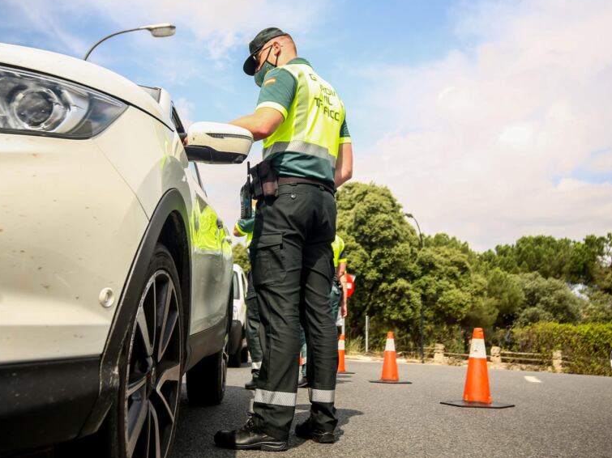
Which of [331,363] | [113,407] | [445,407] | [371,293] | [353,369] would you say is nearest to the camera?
[113,407]

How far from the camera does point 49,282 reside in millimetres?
1542

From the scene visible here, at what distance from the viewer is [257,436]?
10.4ft

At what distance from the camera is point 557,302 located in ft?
170

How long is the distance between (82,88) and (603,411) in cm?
534

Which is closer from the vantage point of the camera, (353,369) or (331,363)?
(331,363)

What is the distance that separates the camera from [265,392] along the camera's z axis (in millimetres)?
3215

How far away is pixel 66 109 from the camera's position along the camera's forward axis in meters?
1.70

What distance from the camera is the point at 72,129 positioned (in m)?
1.68

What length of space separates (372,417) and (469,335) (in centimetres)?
4335

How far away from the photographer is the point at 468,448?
136 inches

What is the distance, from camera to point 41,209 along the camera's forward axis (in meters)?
1.53

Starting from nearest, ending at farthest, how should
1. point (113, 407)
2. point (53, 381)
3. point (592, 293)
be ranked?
point (53, 381)
point (113, 407)
point (592, 293)

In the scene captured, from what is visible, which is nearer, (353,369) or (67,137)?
(67,137)

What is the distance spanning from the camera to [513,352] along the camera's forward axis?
26309 mm

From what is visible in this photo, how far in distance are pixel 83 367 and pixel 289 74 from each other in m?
2.29

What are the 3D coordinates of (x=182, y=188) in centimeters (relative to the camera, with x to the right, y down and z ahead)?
(-45, -15, 245)

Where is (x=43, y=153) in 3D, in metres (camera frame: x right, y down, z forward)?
(-0.62, -0.18, 1.57)

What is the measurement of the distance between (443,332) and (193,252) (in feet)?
126

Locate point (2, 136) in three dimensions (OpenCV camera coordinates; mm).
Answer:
(-695, -212, 1529)

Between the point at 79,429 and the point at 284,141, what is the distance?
7.09ft

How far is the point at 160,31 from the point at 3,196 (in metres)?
14.0

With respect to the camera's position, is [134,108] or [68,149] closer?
[68,149]
